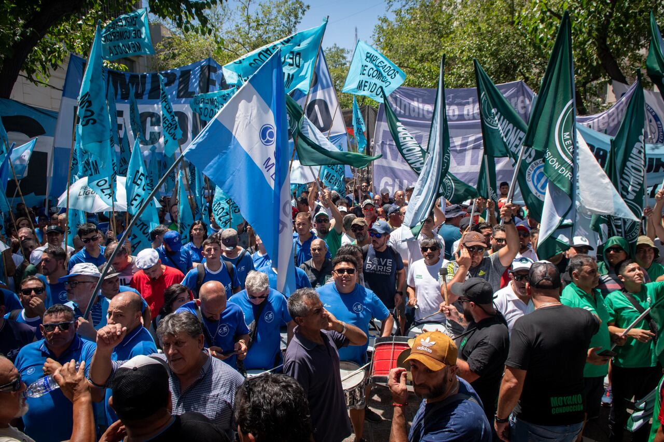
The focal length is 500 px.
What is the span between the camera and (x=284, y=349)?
4.48 meters

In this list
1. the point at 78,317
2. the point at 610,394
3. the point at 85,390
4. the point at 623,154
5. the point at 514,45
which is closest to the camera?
the point at 85,390

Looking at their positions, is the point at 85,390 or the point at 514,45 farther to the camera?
the point at 514,45

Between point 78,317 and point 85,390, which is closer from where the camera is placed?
point 85,390

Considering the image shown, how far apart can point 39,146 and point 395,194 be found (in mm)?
9383

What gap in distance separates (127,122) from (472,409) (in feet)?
34.7

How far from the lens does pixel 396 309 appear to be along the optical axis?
5910mm

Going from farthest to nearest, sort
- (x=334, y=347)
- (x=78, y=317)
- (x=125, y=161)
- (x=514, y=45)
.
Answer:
(x=514, y=45), (x=125, y=161), (x=78, y=317), (x=334, y=347)

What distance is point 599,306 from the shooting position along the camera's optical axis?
159 inches

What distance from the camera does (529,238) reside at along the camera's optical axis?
19.6ft

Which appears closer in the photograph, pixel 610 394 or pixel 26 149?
pixel 610 394

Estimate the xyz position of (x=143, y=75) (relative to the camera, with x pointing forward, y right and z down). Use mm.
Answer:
(11648, -4408, -3401)

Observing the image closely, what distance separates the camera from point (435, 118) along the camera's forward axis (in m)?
5.98

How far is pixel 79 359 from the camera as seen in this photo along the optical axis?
130 inches

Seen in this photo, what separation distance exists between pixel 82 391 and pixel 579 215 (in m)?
5.53

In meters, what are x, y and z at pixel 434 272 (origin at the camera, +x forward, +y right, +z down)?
(5.46, 1.12, 0.56)

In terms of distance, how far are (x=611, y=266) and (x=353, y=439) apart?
329cm

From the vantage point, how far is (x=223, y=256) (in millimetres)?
6066

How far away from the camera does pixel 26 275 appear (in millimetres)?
5980

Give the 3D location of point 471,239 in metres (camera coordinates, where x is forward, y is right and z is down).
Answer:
(5.05, 1.41, 0.19)

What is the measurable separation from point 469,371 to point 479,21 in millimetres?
18882

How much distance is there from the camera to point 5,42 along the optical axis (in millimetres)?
8406

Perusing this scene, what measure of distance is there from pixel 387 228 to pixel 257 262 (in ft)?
5.71
